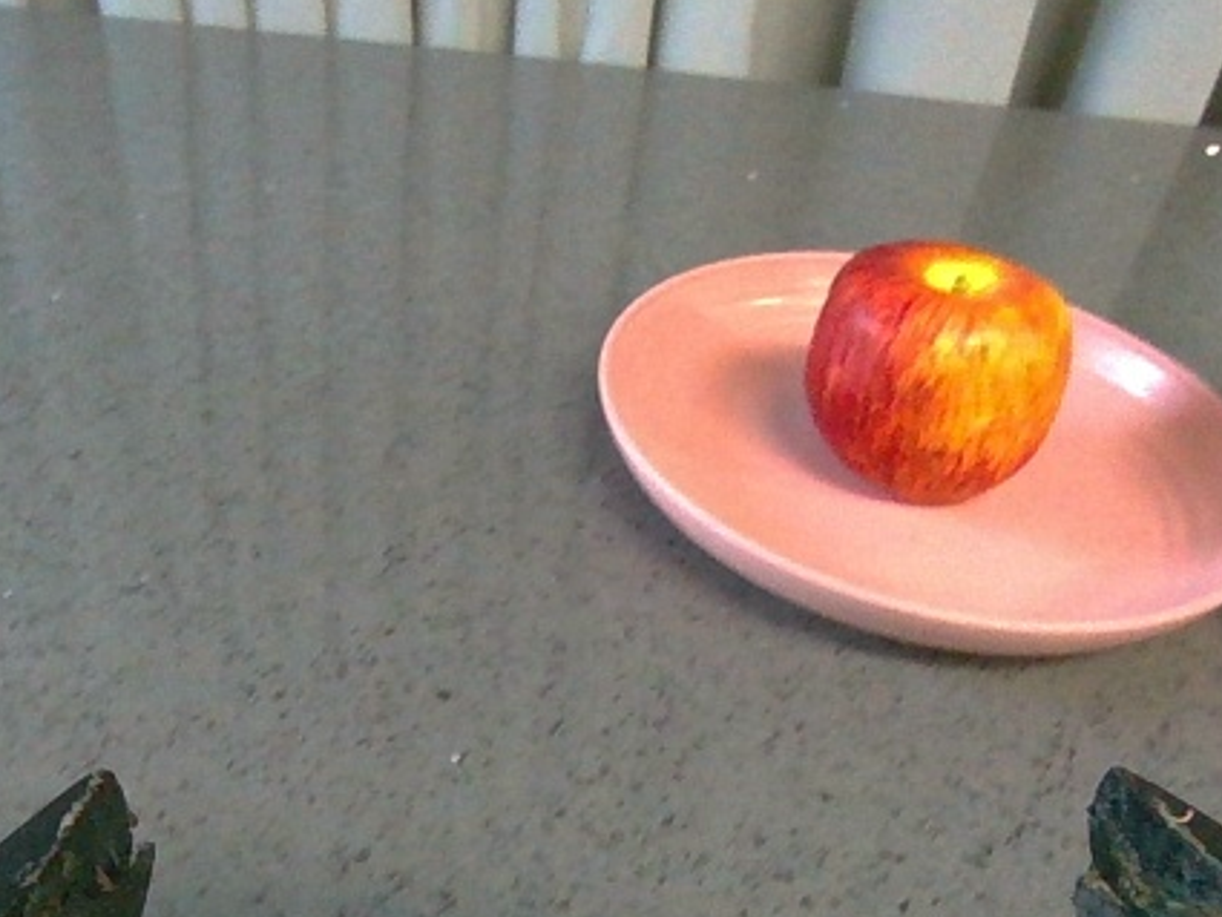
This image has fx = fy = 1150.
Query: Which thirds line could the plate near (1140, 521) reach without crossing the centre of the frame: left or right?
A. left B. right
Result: B. right
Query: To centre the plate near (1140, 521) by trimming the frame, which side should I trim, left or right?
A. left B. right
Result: A. left
